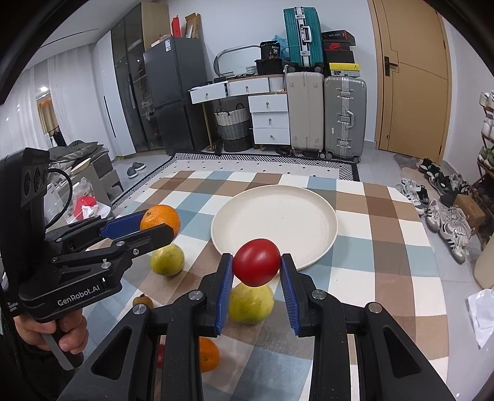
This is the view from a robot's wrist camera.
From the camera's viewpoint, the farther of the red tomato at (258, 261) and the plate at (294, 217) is the plate.
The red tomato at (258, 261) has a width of 3.1 cm.
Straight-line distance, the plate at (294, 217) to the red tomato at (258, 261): 22.4 cm.
